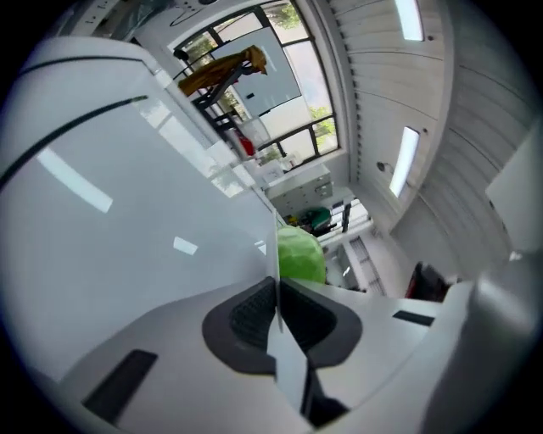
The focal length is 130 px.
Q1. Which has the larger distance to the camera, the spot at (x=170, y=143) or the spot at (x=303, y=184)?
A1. The spot at (x=303, y=184).

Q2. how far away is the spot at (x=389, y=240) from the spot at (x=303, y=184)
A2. 8.3 feet.

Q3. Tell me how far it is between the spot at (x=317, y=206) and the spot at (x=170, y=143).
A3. 14.7 feet.

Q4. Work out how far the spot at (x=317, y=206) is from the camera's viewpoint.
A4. 14.0 feet.

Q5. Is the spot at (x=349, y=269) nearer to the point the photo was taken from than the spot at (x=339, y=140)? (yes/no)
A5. No.

